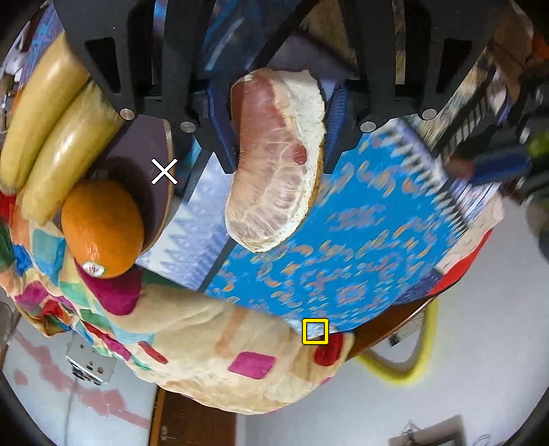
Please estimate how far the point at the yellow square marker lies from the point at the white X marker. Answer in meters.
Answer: 0.327 m
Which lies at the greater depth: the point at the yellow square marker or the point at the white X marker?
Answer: The point at the yellow square marker
